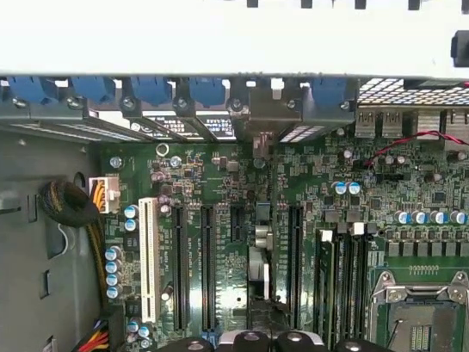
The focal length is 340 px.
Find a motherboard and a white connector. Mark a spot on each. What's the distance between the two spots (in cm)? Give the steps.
Motherboard: pixel (342, 237), depth ≈ 23.2 cm
White connector: pixel (151, 295), depth ≈ 23.2 cm
Difference across the image ≈ 13.7 cm
Depth difference = 23.2 − 23.2 = 0.0 cm
Total distance = √(difference across the image² + depth difference²) = √(13.7² + 0.0²) = 13.7 cm
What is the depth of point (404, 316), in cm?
24.8
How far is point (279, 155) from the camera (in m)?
0.24
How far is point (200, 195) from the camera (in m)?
0.24
